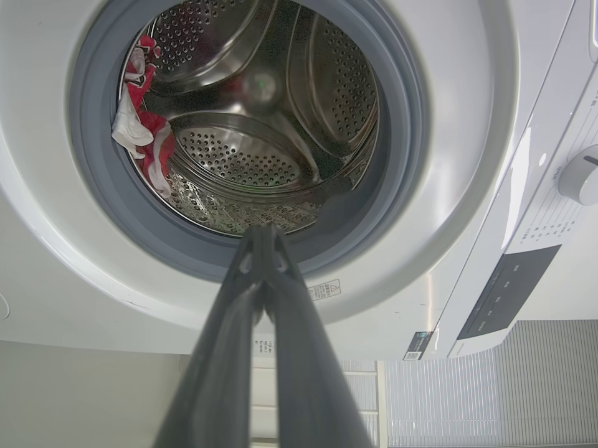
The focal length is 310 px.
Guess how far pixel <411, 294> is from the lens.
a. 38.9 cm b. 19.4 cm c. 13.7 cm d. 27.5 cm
a
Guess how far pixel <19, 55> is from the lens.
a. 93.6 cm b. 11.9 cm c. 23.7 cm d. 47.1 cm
c
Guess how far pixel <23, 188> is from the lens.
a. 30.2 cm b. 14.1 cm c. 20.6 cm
a
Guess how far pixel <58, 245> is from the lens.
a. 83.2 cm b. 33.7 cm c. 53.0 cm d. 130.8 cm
b
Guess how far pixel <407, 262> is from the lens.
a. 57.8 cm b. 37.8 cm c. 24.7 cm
b
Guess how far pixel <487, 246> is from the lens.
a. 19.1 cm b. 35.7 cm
b
